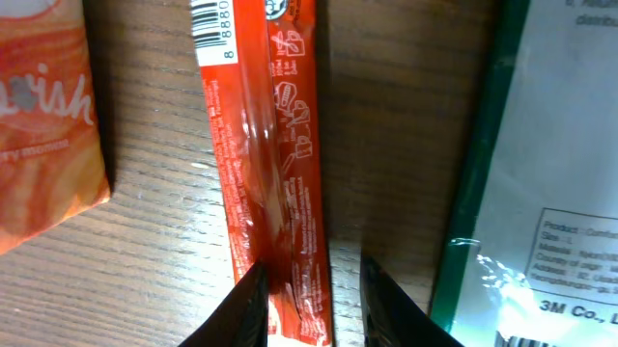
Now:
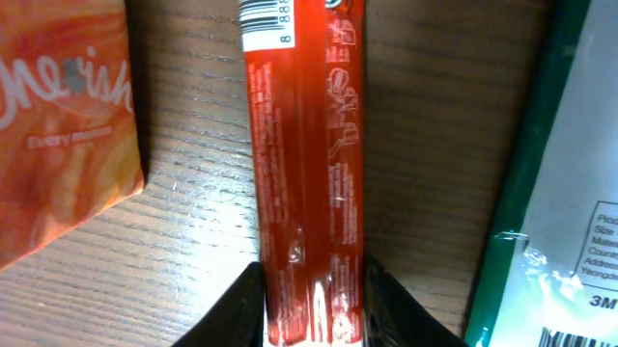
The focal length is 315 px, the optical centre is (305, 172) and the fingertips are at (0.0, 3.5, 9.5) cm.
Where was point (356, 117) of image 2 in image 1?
[309, 129]
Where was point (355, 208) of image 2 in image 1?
[314, 220]
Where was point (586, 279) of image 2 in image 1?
[535, 284]
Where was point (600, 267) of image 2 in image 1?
[547, 272]
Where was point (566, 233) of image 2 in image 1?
[515, 239]
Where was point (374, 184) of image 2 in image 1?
[334, 193]
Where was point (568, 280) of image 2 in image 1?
[519, 285]
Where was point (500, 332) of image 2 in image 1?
[458, 336]
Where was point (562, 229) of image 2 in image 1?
[511, 235]
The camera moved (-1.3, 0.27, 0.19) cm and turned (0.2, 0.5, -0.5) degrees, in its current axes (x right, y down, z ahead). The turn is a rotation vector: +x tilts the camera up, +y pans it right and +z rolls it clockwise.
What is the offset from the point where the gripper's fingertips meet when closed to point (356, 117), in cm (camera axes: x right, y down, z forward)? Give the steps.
Same point in image 1: (309, 129)
Lens distortion: small
With the camera's turn undone = (309, 129) rotated by (-0.2, -0.5, 0.5) degrees = (307, 130)
Disparity in x = 307 − 356 = -49 px
Pixels from centre = 307 − 305 = 2 px
Depth = (focal length × move right − pixels from centre × move ahead) / disparity = (315 × (-1.3) − 2 × 0.19) / (-49) = (-409.5 − 0.38) / (-49) = -409.88 / (-49) = 8.4 cm
Right of the camera = (x − centre x) × depth / focal length = (356 − 305) × 8.4 / 315 = 1.4 cm
Down from the camera = (y − centre y) × depth / focal length = (117 − 172) × 8.4 / 315 = -1.5 cm
From the fingertips = (right, down, depth) − fingertips = (1.4, -1.5, 8.4) − (0.0, 3.5, 9.5) = (1.4, -5.0, -1.1) cm
Would the fingertips close on that exact spot? no
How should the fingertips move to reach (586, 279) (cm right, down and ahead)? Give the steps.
Same point in image 1: (535, 284)
Lens distortion: small
With the camera's turn undone = (535, 284) rotated by (-0.2, -0.5, 0.5) degrees = (530, 287)
Disparity in x = 530 − 586 = -56 px
Pixels from centre = 530 − 305 = 225 px
Depth = (focal length × move right − pixels from centre × move ahead) / disparity = (315 × (-1.3) − 225 × 0.19) / (-56) = (-409.5 − 42.75) / (-56) = -452.25 / (-56) = 8.1 cm
Right of the camera = (x − centre x) × depth / focal length = (586 − 305) × 8.1 / 315 = 7.2 cm
Down from the camera = (y − centre y) × depth / focal length = (279 − 172) × 8.1 / 315 = 2.8 cm
From the fingertips = (right, down, depth) − fingertips = (7.2, 2.8, 8.1) − (0.0, 3.5, 9.5) = (7.2, -0.7, -1.4) cm
Would the fingertips close on that exact spot? no
